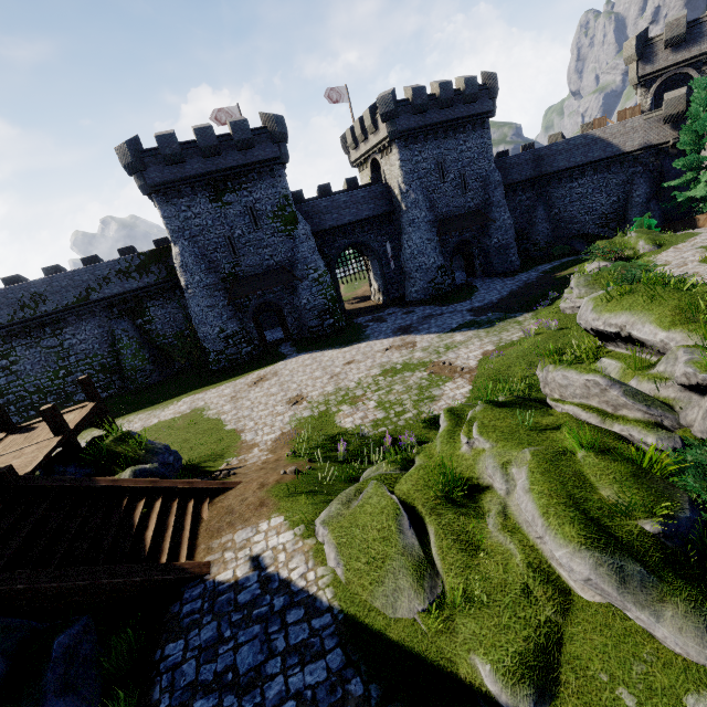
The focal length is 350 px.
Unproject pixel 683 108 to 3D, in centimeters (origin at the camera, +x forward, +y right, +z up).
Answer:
(2802, 2613, 1939)

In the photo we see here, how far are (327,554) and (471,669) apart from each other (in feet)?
9.83

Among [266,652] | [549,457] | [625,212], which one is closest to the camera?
[266,652]

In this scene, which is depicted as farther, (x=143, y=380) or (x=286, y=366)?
(x=143, y=380)

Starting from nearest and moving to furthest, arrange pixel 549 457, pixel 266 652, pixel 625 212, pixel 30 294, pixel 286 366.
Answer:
1. pixel 266 652
2. pixel 549 457
3. pixel 286 366
4. pixel 30 294
5. pixel 625 212

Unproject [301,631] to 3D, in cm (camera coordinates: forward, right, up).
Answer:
(572, -85, -450)

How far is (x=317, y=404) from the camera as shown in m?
17.7

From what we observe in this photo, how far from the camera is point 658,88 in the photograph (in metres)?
34.5

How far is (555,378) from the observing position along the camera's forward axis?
866 cm

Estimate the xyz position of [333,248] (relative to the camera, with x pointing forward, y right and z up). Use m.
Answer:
(33.91, -1.96, 10.12)

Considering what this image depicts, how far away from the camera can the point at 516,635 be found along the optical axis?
4723 millimetres

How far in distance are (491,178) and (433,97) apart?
8878 millimetres

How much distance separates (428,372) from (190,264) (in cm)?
2008

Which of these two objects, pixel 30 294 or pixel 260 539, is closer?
pixel 260 539

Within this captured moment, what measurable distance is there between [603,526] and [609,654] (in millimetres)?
1507

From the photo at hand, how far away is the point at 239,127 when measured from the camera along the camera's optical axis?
2536 centimetres

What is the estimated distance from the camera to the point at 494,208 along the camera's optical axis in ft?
112

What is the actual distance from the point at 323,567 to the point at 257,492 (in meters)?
3.62

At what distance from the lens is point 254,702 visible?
4980 millimetres

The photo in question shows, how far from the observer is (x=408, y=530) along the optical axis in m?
6.45

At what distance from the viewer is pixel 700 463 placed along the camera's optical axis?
235 inches

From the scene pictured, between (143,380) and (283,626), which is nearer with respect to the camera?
(283,626)

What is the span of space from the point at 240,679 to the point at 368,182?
1523 inches
